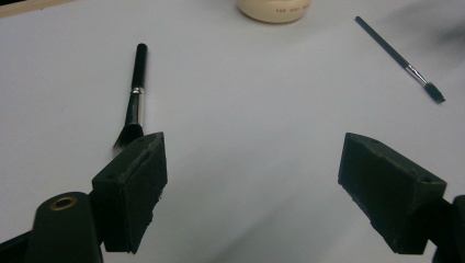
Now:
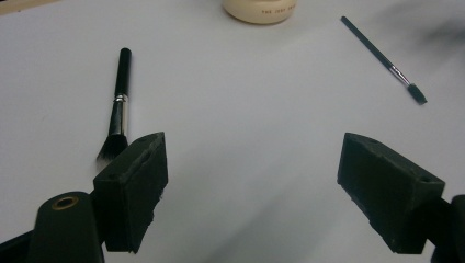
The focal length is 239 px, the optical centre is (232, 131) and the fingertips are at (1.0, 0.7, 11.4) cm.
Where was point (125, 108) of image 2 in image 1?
[141, 100]
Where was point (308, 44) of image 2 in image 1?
[322, 43]
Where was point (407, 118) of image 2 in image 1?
[424, 117]
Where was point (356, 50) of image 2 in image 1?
[371, 50]
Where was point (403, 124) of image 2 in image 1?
[419, 123]
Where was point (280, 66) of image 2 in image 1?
[294, 64]
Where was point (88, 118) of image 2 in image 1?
[105, 110]
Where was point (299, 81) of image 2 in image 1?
[313, 79]
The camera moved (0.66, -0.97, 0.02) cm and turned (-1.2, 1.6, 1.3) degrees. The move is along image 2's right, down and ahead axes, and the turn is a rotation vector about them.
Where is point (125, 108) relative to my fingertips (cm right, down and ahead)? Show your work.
Same point in image 1: (141, 100)
Lens distortion: small
With the camera's turn undone = (141, 100) rotated by (1.2, -1.6, -1.3) degrees = (132, 97)
Parallax in y = 97 − 108 = -11 px
Pixels from centre = 97 − 131 = -34 px
Depth = (focal length × move down − pixels from centre × move ahead) / parallax = (239 × (-0.97) − (-34) × 0.02) / (-11) = (-231.83 − (-0.68)) / (-11) = -231.15 / (-11) = 21.0 cm
Right of the camera = (x − centre x) × depth / focal length = (125 − 232) × 21.0 / 239 = -9.4 cm
Down from the camera = (y − centre y) × depth / focal length = (108 − 131) × 21.0 / 239 = -2.0 cm
Offset = (right, down, depth) − fingertips = (-9.4, -2.0, 21.0) − (1.0, 0.7, 11.4) = (-10.4, -2.7, 9.6) cm
Between the fingers? no
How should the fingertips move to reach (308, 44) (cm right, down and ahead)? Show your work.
Same point in image 1: (322, 43)
Lens distortion: small
With the camera's turn undone = (322, 43) rotated by (1.2, -1.6, -1.3) degrees = (313, 36)
Parallax in y = 36 − 44 = -8 px, too small to triangulate
Depth by eye ≈ 29.3 cm
Right of the camera ≈ 9.4 cm
Down from the camera ≈ -10.8 cm
Offset = (right, down, depth) − fingertips = (9.4, -10.8, 29.3) − (1.0, 0.7, 11.4) = (8.4, -11.5, 17.9) cm
Between the fingers? no
